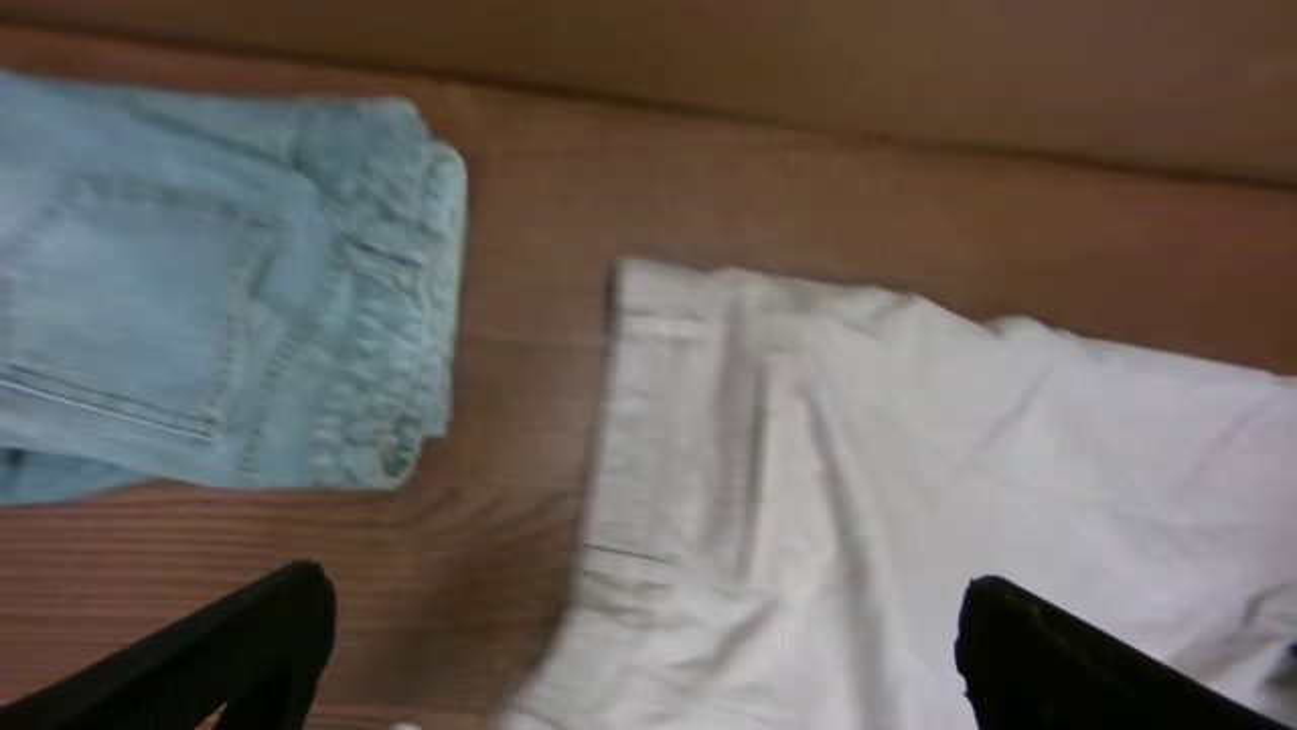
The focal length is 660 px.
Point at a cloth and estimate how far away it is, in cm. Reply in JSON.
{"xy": [232, 230], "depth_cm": 36.0}
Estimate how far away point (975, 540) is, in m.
0.423
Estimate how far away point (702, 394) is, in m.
0.418
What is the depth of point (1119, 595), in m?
0.429
